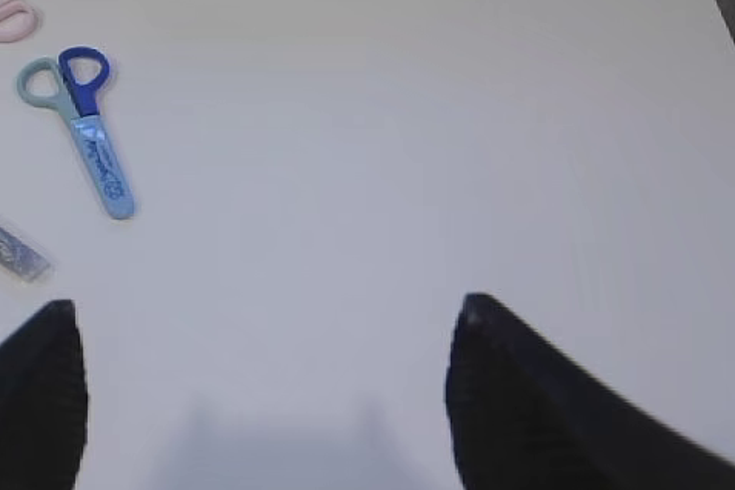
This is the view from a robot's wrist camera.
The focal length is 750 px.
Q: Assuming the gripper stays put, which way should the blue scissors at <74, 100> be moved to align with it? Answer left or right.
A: right
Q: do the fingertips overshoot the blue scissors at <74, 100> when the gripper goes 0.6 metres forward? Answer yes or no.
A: Yes
